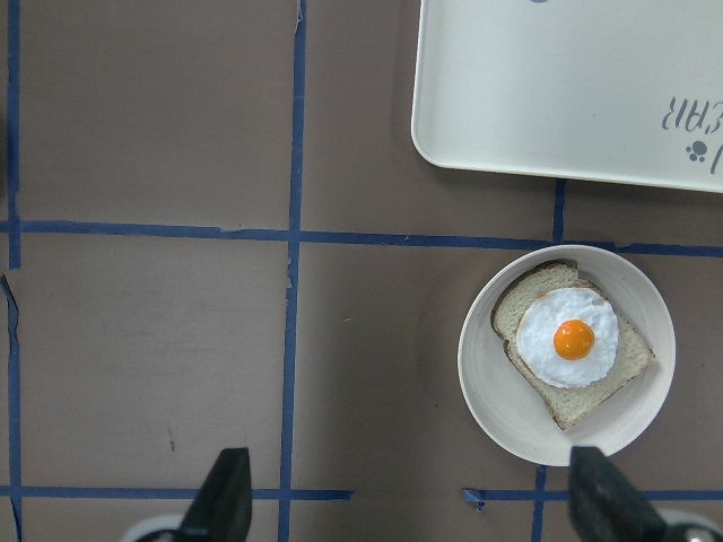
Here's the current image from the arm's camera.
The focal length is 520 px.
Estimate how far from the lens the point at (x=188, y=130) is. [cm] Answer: Approximately 45.8 cm.
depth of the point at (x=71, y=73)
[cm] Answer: The depth is 44.9 cm.
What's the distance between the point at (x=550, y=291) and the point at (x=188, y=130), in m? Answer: It's about 0.349 m.
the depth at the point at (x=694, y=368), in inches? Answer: Close to 19.7 in.
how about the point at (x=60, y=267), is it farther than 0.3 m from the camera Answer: yes
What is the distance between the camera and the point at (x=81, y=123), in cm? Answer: 45.2 cm or so.
